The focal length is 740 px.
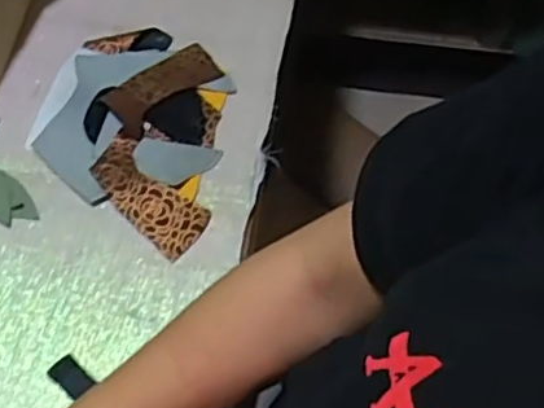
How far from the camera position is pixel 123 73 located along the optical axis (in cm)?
70.5

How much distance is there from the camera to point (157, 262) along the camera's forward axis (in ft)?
2.063

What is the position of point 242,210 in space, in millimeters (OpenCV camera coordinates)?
(-28, 6, 657)

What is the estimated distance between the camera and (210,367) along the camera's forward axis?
16.07 inches

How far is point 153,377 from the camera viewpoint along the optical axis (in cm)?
42.2

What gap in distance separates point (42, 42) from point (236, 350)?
0.466 meters

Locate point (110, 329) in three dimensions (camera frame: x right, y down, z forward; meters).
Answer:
(-0.134, 0.104, 0.597)

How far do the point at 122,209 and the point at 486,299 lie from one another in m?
0.455

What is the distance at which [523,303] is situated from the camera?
22.3cm

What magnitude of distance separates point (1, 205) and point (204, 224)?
183 mm

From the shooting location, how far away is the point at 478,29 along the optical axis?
1354 millimetres

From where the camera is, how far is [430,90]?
1628 millimetres

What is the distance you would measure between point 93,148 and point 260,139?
155mm

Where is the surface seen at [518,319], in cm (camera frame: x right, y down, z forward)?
(6.7, 3.2, 22.2)

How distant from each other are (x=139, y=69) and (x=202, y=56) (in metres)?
0.065

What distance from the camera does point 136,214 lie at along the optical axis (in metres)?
0.642

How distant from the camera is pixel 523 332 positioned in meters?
0.218

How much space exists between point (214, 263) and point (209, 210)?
49mm
